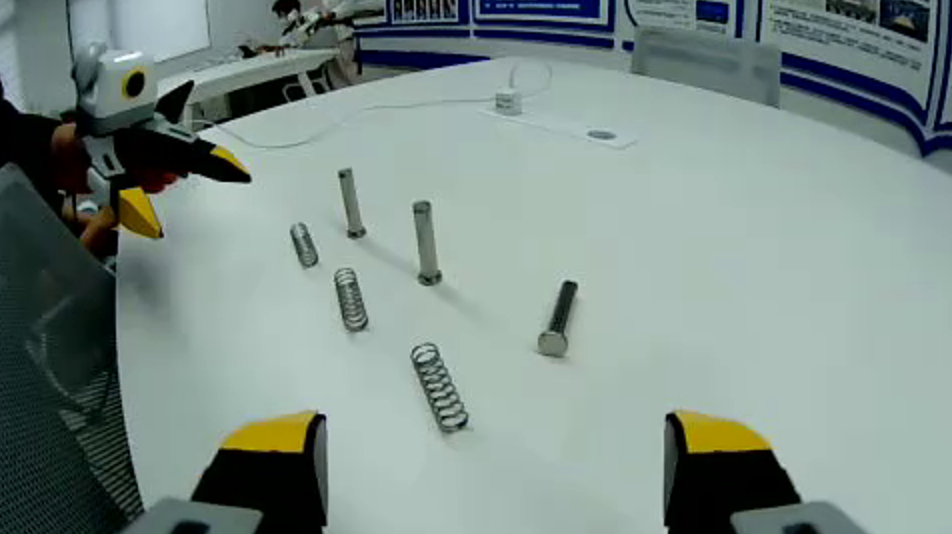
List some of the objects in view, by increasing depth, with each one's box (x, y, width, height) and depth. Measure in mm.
- metal spring: [410, 342, 60, 92]; 186 mm
- metal pin: [538, 280, 40, 76]; 217 mm
- metal spring: [334, 268, 34, 64]; 248 mm
- metal pin: [412, 200, 30, 86]; 280 mm
- metal spring: [290, 222, 28, 46]; 315 mm
- metal pin: [338, 168, 28, 70]; 337 mm
- white power adapter: [494, 88, 28, 28]; 638 mm
- gray mesh chair: [632, 28, 148, 78]; 944 mm
- white table: [158, 50, 176, 54]; 1717 mm

